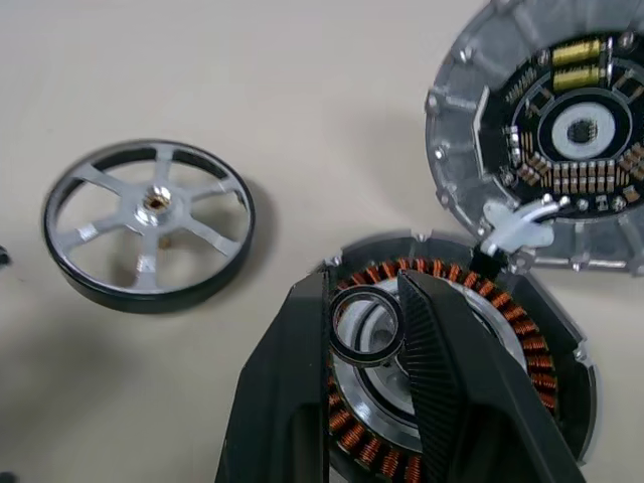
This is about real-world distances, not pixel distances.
Pixel (215, 213) and pixel (349, 379) are 10.8 centimetres apart.
From the viewpoint of this photo, pixel (215, 213) is 19.2 centimetres away.
As for pixel (349, 379) and pixel (472, 233), the farther away is pixel (472, 233).
The distance from the camera to pixel (113, 261) is 17.8 centimetres.
The range from the camera to pixel (564, 159) is 12.3 centimetres.
